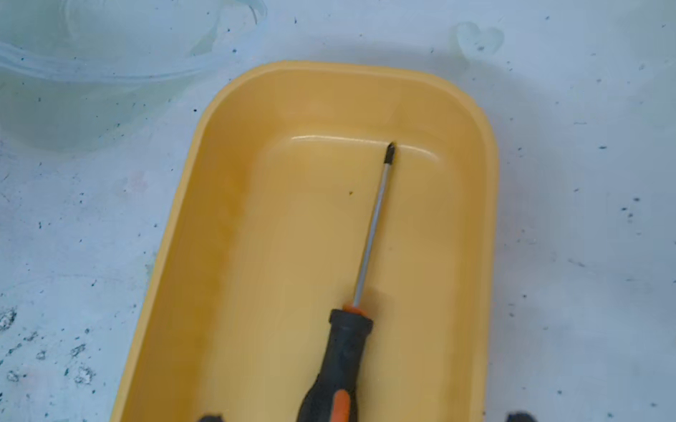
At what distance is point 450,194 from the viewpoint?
11.77 inches

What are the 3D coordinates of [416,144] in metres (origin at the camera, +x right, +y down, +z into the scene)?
(0.052, -0.041, 0.310)

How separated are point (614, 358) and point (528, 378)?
4.8cm

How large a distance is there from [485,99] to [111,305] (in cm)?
27.5

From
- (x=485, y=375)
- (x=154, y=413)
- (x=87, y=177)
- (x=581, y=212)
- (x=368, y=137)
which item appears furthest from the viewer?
(x=87, y=177)

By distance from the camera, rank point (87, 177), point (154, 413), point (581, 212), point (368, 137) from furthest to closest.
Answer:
1. point (87, 177)
2. point (368, 137)
3. point (581, 212)
4. point (154, 413)

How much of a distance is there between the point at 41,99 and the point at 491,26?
343mm

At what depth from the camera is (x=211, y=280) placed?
0.297 metres

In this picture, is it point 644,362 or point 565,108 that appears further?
point 565,108

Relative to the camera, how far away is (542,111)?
30.3cm

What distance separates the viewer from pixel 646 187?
0.281 metres

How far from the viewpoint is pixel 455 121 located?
0.270m

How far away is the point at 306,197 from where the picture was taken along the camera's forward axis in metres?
0.316

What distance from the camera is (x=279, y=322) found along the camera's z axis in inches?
11.86

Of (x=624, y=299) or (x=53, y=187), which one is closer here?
(x=624, y=299)

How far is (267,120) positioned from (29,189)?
188mm

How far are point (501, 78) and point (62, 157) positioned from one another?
31.8 centimetres

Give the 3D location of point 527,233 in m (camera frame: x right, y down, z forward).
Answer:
(0.115, 0.012, 0.287)

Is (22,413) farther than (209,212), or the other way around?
(22,413)

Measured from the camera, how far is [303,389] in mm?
289

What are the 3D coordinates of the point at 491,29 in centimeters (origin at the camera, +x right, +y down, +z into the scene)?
(10.9, -12.0, 32.3)

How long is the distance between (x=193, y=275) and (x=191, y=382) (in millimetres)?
57

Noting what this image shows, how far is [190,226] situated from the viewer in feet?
0.891
